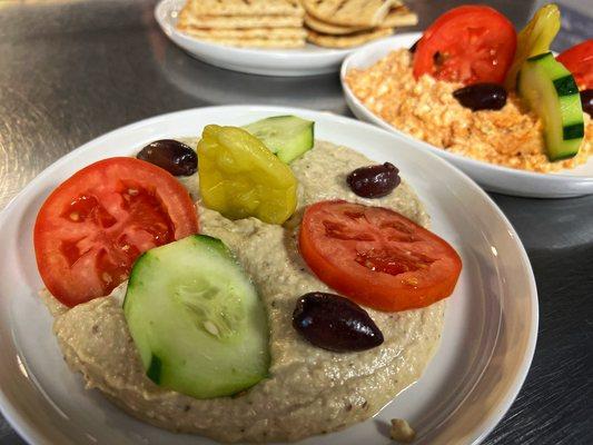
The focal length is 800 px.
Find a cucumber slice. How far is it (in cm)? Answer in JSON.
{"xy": [197, 319], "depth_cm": 23.7}
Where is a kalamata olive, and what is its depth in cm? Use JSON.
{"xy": [335, 323], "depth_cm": 23.9}
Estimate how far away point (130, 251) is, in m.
0.268
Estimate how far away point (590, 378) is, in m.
0.290
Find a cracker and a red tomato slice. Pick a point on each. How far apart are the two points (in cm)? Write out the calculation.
Cracker: pixel (248, 33), depth: about 45.2 cm
Red tomato slice: pixel (107, 226), depth: about 27.1 cm
Difference across the image: about 11.4 cm
Depth difference = 45.2 - 27.1 = 18.1 cm
Straight-line distance = sqrt(difference across the image^2 + depth difference^2) = sqrt(11.4^2 + 18.1^2) = 21.4 cm
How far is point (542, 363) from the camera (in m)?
0.296
